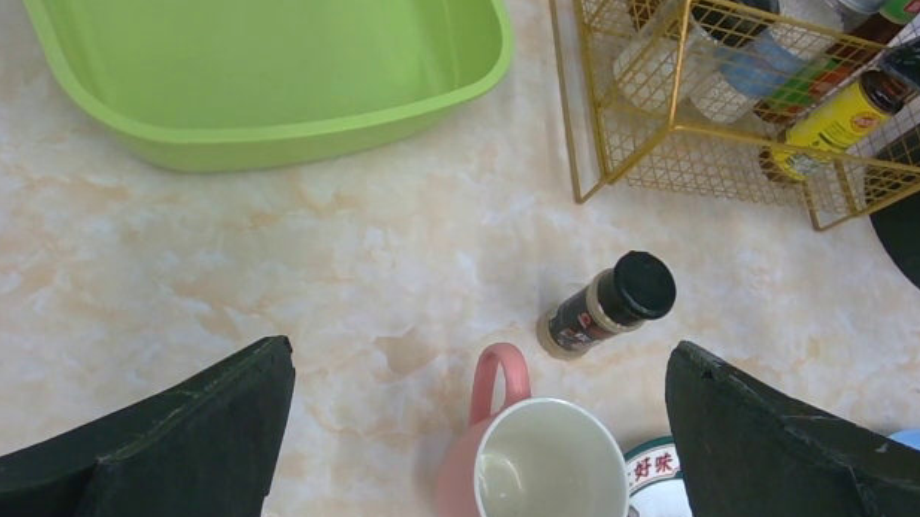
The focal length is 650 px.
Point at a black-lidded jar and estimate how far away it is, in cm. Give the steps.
Pixel: (627, 297)
Edge pixels: (589, 286), (623, 331)
Size in pixels = √((623 - 589)² + (331 - 286)²) = 56 px
Physical size ≈ 3.3 cm
Distance = focal length · physical size / size in pixels = 650 · 3.3 / 56 = 38.3 cm
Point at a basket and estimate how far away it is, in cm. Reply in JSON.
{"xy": [719, 169], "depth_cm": 56.9}
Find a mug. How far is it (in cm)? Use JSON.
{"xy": [530, 479], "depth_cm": 38.1}
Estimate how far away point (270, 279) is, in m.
0.398
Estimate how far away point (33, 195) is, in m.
0.367
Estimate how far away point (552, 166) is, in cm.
50.7
